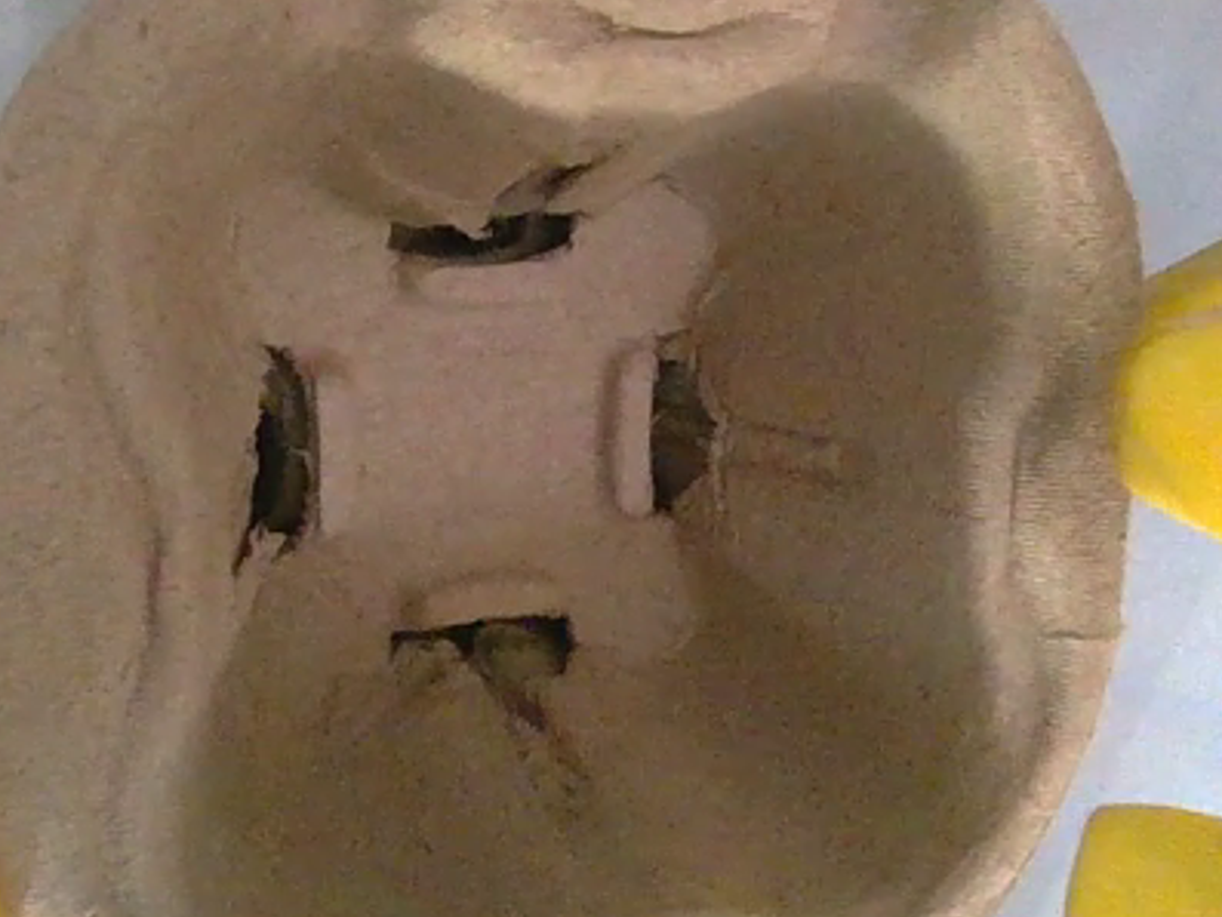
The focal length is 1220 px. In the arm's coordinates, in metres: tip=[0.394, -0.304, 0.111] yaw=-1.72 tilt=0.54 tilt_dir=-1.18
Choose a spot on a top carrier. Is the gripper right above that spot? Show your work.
Top carrier: pixel (487, 453)
Going straight down, the gripper lands at: (251, 574)
Gap right in the picture ≈ 0.018 m
Gap up in the picture ≈ 0.022 m
Picture right, in the arm's axes = (cos(yaw), sin(yaw)) = (cos(-1.72), sin(-1.72)) = (-0.149, -0.989)
Picture up, in the arm's axes = (-sin(yaw), cos(yaw)) = (0.989, -0.149)
Move = gap right × picture right + gap up × picture up = 0.018 × (-0.149, -0.989) + 0.022 × (0.989, -0.149) = (0.019, -0.021) m
New position = tip + move = (0.394, -0.304) + (0.019, -0.021) = (0.413, -0.325) m
Distance to move = √(0.019² + (-0.021)²) = 0.028 m
Lined up (within 0.02 m)? 0.028 ≥ 0.02, so no
